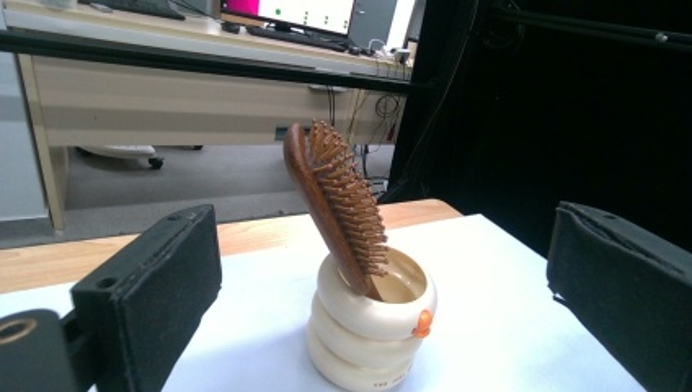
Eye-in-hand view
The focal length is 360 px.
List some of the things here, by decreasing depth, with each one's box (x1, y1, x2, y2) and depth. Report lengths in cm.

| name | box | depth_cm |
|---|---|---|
| office chair | [77, 145, 202, 170] | 173.9 |
| black keyboard | [245, 26, 348, 52] | 146.0 |
| wooden desk | [5, 0, 408, 230] | 112.5 |
| wooden desk | [0, 201, 643, 392] | 41.3 |
| wooden desk | [0, 199, 462, 292] | 37.2 |
| cream ceramic cup | [308, 248, 437, 390] | 27.5 |
| brown wooden hairbrush | [284, 121, 388, 299] | 21.9 |

